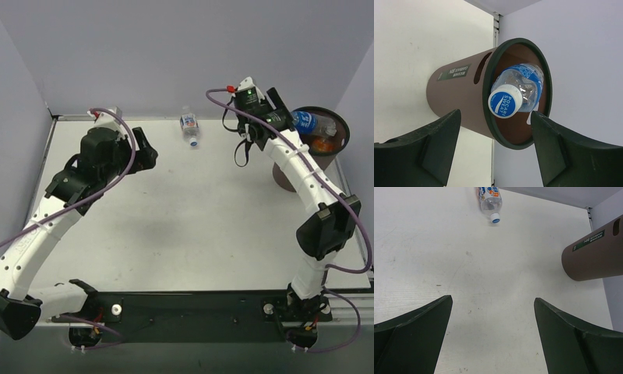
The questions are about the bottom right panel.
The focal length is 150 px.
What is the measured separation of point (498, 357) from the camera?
1.451 feet

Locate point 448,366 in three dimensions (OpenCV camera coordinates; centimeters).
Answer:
(-12.7, 21.3, 38.7)

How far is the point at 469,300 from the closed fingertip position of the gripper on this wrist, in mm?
302

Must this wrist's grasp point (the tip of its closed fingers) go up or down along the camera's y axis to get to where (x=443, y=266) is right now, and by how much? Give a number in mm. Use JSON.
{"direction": "up", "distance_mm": 61}

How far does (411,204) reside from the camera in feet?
1.390

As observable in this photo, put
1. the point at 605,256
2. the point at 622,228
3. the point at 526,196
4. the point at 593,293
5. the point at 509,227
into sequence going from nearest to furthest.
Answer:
the point at 622,228
the point at 605,256
the point at 509,227
the point at 526,196
the point at 593,293

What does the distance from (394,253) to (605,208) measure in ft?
2.968

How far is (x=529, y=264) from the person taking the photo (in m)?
0.550

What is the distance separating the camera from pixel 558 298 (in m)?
0.574

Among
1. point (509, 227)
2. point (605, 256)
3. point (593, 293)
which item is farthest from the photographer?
point (593, 293)

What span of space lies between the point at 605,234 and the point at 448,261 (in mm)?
472

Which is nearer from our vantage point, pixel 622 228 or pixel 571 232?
pixel 622 228

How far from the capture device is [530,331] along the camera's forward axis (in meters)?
0.501

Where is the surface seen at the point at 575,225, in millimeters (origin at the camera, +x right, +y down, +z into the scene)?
(360, -264, 698)

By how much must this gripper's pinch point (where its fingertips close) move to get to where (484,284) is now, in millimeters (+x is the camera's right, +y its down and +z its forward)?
(-35, -10, 319)

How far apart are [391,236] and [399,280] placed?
0.116 m

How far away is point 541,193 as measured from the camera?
642 mm

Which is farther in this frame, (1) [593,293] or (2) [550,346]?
(1) [593,293]

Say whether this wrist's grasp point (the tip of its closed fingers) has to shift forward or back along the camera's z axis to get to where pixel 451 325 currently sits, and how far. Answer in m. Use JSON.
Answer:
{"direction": "forward", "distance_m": 0.259}

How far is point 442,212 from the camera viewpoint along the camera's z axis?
45.6 cm

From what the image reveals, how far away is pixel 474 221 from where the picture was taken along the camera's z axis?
1.621ft

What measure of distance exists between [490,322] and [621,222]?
457mm

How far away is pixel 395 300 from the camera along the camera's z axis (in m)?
0.368

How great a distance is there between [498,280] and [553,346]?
39.4cm

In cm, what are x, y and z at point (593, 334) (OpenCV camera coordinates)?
(3.9, 2.2, 6.2)

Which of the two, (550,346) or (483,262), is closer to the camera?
(550,346)

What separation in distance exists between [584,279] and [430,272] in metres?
0.554
